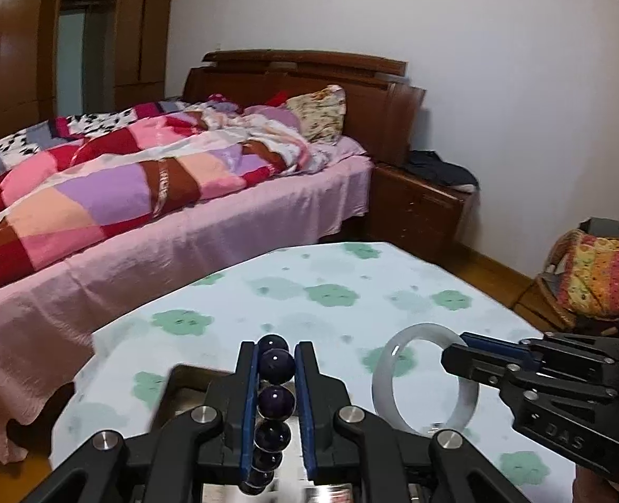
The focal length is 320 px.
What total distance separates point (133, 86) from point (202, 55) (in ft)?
2.60

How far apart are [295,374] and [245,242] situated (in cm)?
96.6

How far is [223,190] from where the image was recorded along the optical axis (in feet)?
3.38

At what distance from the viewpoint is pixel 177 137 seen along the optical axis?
1.15m

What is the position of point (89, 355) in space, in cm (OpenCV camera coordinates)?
(-55.4, 26.2, 65.3)

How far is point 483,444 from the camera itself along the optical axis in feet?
0.81

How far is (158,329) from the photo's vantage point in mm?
309

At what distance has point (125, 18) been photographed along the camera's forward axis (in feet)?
7.06

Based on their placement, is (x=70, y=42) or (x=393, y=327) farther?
(x=70, y=42)

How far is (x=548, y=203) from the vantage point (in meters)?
1.47

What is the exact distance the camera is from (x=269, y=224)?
3.696ft

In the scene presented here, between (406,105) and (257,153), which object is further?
(406,105)

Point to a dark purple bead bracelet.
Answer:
[274, 403]

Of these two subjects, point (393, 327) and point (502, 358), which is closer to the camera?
point (502, 358)

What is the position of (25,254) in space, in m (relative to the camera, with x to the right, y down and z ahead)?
(-0.633, -0.004, 0.520)

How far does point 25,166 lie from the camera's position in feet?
2.30

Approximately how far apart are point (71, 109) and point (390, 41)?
133.47 inches

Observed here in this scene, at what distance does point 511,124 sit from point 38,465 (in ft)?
8.13
